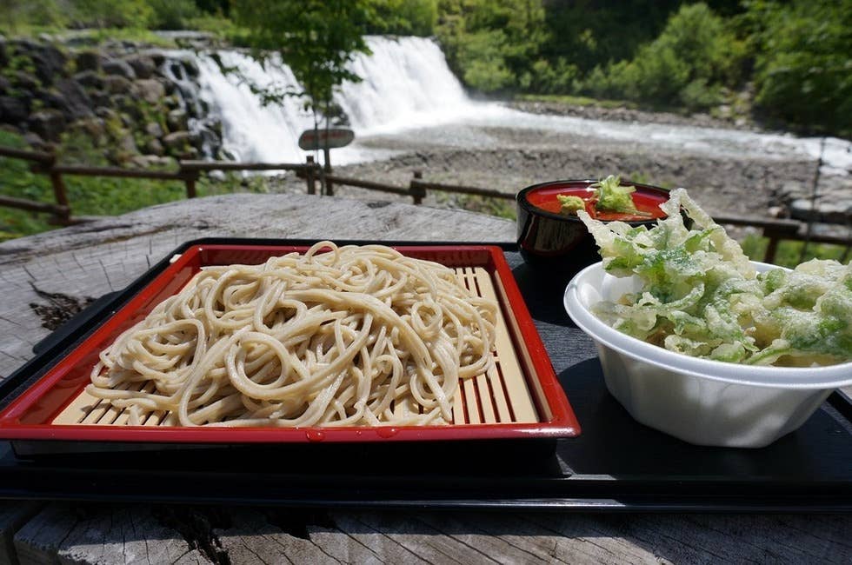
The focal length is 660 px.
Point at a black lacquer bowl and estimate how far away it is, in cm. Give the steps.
Pixel: (566, 229)
Opposite edges: (517, 237), (667, 197)
Size in pixels = √((667 - 517)² + (237 - 197)²) = 155 px
Actual size ≈ 8.5 cm
Depth = focal length × actual size / size in pixels = 660 × 8.5 / 155 = 36.2 cm
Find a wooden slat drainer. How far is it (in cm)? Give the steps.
Pixel: (466, 406)
Opposite edges: (56, 420), (522, 371)
Size in pixels = √((522 - 56)² + (420 - 371)²) = 469 px
Actual size ≈ 20.0 cm
Depth = focal length × actual size / size in pixels = 660 × 20.0 / 469 = 28.1 cm
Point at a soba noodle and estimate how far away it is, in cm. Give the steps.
Pixel: (306, 342)
Opposite edges: (94, 367), (494, 322)
Size in pixels = √((494 - 94)² + (367 - 322)²) = 403 px
Actual size ≈ 18.4 cm
Depth = focal length × actual size / size in pixels = 660 × 18.4 / 403 = 30.1 cm
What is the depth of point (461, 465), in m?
0.243
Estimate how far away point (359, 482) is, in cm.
23.8
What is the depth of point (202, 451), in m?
0.238
